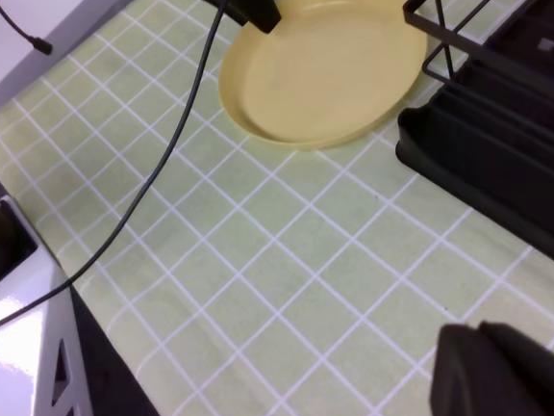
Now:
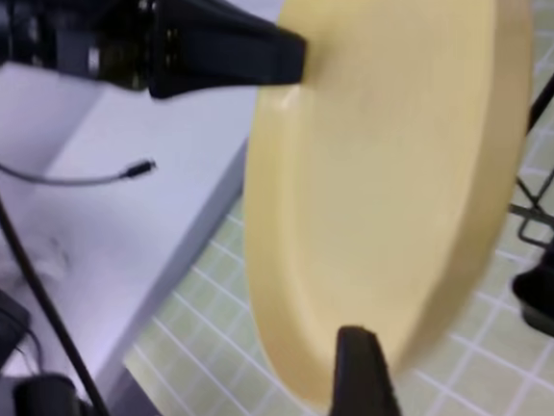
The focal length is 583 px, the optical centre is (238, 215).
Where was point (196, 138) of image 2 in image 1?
out of view
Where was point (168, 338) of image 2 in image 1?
[28, 122]
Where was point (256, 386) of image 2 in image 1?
[121, 181]
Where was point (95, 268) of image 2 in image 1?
out of view
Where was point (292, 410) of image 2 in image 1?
[156, 208]
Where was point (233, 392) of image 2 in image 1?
[95, 184]
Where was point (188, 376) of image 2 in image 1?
[47, 162]
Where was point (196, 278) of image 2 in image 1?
[68, 64]
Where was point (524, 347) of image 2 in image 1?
[390, 175]
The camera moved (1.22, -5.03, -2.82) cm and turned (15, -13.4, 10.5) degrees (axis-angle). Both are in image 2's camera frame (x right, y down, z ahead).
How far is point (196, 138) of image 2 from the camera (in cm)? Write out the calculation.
Match in image 1: out of view, so can't triangulate
Depth ≈ 98.1 cm
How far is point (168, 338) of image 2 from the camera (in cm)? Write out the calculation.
Match in image 1: (28, 122)
Lens distortion: small
Corrected for the turn = (28, 122) rotated by (-15, 13.4, -10.5) degrees = (174, 302)
Parallax in y = 302 − 338 = -36 px
Pixels from centre = 302 − 215 = 87 px
Depth = (focal length × move down − pixels from centre × move ahead) ÷ parallax = (583 × (-5.03) − 87 × (-2.82)) ÷ (-36) = (-2932.49 − (-245.34)) ÷ (-36) = -2687.15 ÷ (-36) = 74.6 cm
